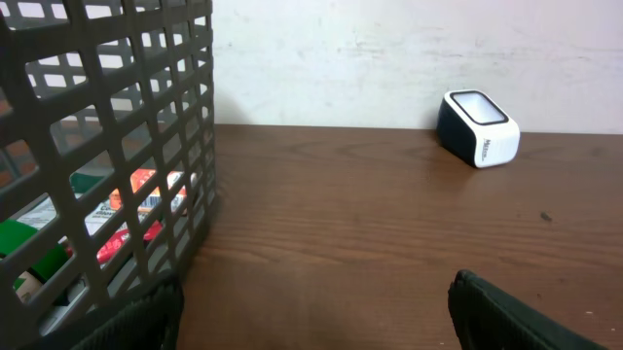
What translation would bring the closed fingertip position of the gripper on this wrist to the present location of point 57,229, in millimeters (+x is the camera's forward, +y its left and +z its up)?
(33, 104, 11)

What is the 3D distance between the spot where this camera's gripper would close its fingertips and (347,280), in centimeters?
22.0

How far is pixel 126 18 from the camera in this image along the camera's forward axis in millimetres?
152

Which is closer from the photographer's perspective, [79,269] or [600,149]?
[79,269]

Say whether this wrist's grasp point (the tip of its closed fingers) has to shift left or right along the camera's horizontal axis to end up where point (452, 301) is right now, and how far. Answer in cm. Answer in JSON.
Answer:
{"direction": "right", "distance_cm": 4.3}

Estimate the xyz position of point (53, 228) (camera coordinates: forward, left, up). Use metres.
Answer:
(0.126, 0.105, -0.022)

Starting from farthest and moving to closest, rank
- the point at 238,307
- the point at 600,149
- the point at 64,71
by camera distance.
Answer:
the point at 600,149, the point at 64,71, the point at 238,307

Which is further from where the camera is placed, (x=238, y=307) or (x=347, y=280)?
(x=347, y=280)

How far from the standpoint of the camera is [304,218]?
0.380 metres

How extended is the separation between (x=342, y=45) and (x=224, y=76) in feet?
0.716

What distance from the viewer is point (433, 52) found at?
0.542 metres

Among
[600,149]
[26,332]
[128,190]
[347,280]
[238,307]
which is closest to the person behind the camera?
[26,332]

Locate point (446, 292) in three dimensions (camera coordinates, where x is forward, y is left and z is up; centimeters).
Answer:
(29.2, -12.4, -10.9)

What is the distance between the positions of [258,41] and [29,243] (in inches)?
19.49

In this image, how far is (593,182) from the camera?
0.456m

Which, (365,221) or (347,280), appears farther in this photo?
(365,221)

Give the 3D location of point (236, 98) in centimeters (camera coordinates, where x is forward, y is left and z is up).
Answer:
(59.6, 14.6, 14.4)

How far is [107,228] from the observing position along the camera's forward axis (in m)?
0.160

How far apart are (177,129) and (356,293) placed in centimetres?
20.7

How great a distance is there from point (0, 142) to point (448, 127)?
0.537 meters

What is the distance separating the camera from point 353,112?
602 millimetres

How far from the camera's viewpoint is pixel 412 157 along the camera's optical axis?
0.512 metres

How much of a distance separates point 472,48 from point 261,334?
547mm

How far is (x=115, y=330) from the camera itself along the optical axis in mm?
67

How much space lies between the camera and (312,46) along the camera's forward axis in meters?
0.543

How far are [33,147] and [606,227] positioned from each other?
0.522 m

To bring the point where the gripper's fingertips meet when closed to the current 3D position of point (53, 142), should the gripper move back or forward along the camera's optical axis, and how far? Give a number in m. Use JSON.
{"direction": "forward", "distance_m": 0.025}
